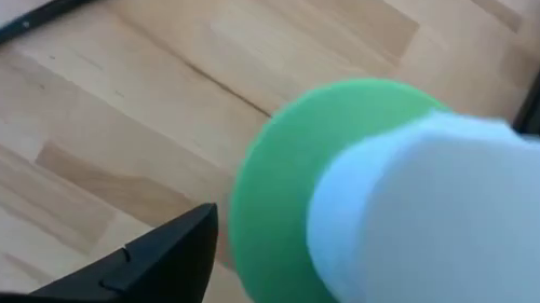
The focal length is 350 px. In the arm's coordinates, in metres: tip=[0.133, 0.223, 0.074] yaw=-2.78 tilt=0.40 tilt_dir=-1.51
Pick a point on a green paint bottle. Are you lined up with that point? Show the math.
Green paint bottle: at (287, 174)
Where the gripper would land: (295, 195)
Gap right in the image ≈ -0.018 m
Gap up in the image ≈ 0.014 m
Image right, in the arm's axes = (cos(yaw), sin(yaw)) = (cos(-2.78), sin(-2.78)) = (-0.935, -0.354)
Image up, in the arm's axes = (-sin(yaw), cos(yaw)) = (0.354, -0.935)
Move = gap right × image right + gap up × image up = -0.018 × (-0.935, -0.354) + 0.014 × (0.354, -0.935) = (0.022, -0.007) m
Goal = tip + move = (0.133, 0.223) + (0.022, -0.007) = (0.155, 0.216) m
Distance to move = √(0.022² + (-0.007)²) = 0.023 m
Lined up (within 0.02 m)? 0.023 ≥ 0.02, so no
